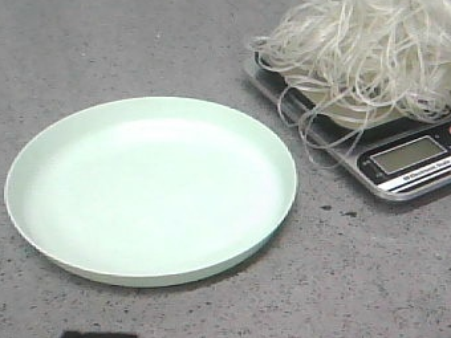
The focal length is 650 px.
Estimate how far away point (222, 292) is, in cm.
37.6
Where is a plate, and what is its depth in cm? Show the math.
Pixel: (142, 191)
Opposite edges: (4, 191), (295, 191)
Size in the image = 295 - 4 = 291 px
Actual size ≈ 17.8 cm
Distance = focal length × actual size / size in the image = 650 × 17.8 / 291 = 39.8 cm
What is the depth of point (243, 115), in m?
0.474
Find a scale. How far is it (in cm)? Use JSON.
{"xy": [402, 158], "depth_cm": 45.0}
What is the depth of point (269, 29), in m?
0.627
